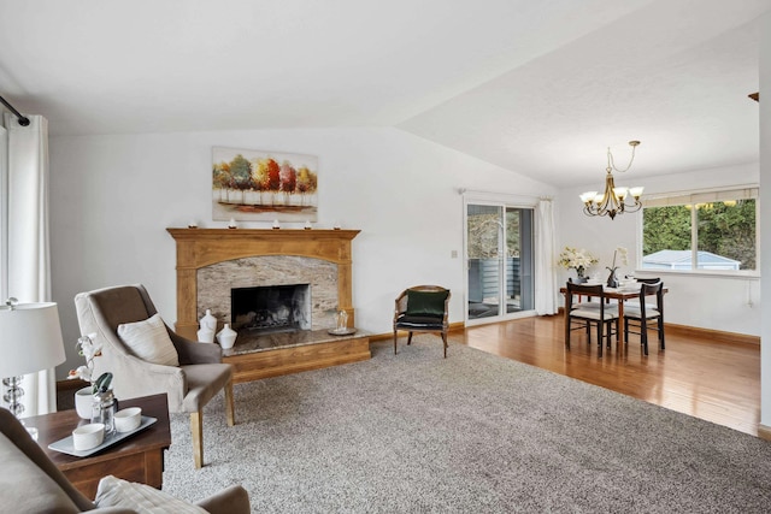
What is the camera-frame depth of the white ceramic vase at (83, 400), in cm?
185.2
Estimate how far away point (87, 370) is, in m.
1.849
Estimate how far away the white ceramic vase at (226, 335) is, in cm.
401.2
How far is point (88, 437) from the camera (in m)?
1.604
